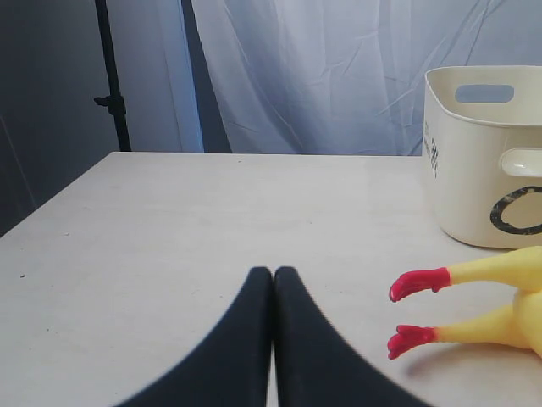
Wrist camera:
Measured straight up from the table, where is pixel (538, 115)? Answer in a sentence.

It's 85 mm up.

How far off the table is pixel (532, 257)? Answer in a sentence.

It's 91 mm up.

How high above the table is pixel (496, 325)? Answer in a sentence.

It's 28 mm up.

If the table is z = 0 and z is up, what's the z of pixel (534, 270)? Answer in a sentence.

Its height is 85 mm.

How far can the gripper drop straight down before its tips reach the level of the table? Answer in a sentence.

The drop is 200 mm.

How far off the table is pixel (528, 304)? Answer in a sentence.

Its height is 58 mm.

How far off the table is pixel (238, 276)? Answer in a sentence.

Its height is 0 mm.

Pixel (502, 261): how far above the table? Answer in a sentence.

It's 88 mm up.

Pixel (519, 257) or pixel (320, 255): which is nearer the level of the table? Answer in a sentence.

Pixel (320, 255) is lower.

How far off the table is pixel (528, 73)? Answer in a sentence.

Its height is 134 mm.

